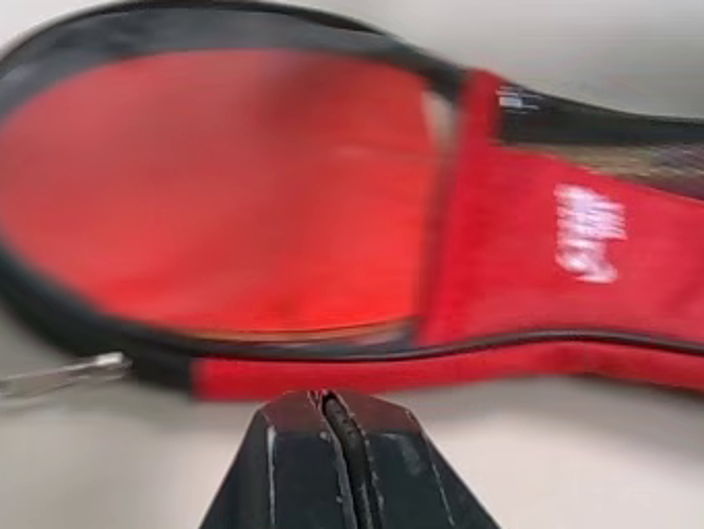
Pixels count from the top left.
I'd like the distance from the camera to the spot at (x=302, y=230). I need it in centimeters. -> 23.3 centimeters
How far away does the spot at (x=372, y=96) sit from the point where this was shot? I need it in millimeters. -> 284 millimeters
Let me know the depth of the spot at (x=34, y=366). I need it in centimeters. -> 20.8 centimeters
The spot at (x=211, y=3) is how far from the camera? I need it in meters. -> 0.306 meters
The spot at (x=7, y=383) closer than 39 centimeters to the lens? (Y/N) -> Y
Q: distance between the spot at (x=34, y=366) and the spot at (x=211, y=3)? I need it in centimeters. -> 16.1 centimeters
